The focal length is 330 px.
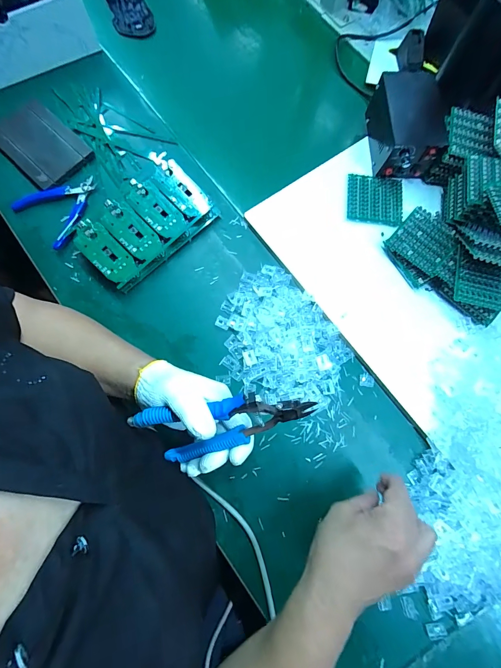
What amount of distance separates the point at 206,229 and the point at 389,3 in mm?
586

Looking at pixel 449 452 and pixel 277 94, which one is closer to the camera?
pixel 449 452

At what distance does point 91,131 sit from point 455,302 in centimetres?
60.9

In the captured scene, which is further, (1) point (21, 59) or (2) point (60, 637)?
(1) point (21, 59)

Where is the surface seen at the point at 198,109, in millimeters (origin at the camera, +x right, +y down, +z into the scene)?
(-111, -478, 698)

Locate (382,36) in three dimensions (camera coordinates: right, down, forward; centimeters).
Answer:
(26.3, -59.0, 65.0)

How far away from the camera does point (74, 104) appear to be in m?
0.520

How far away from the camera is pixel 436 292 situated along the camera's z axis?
1.597 feet

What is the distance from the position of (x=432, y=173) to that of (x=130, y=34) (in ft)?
1.866

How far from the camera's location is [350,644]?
1.279 ft

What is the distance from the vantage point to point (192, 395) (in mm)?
337

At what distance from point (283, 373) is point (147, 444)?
19.3cm

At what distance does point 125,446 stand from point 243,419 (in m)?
0.127

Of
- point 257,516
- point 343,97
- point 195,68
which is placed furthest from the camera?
point 343,97

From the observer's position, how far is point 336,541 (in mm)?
315

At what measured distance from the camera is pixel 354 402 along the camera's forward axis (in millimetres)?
455

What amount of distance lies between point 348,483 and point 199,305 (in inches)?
12.37

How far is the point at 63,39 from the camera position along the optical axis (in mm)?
497

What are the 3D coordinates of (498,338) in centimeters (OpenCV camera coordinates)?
(34.8, 0.6, 45.9)

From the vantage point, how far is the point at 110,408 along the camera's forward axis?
0.348 meters

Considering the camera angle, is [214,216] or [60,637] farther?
[214,216]

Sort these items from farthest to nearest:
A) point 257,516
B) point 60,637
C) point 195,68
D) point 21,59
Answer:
point 195,68 → point 21,59 → point 257,516 → point 60,637

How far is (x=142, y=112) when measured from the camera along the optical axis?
0.525m
